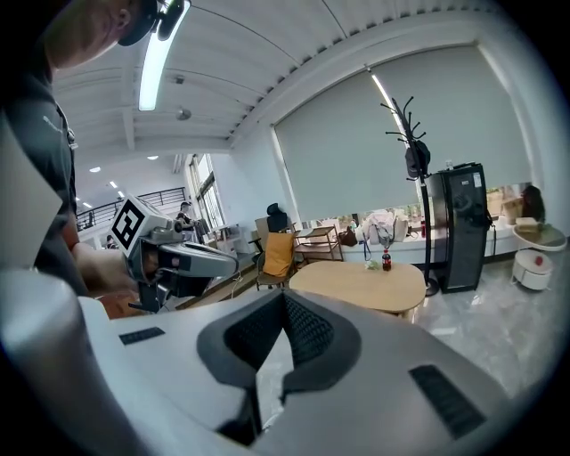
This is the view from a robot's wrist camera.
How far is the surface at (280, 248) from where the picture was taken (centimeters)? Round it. 149
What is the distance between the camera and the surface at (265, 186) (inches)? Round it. 93
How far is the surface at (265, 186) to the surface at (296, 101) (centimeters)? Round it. 149
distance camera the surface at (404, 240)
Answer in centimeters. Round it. 120
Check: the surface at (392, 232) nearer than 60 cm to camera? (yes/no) no
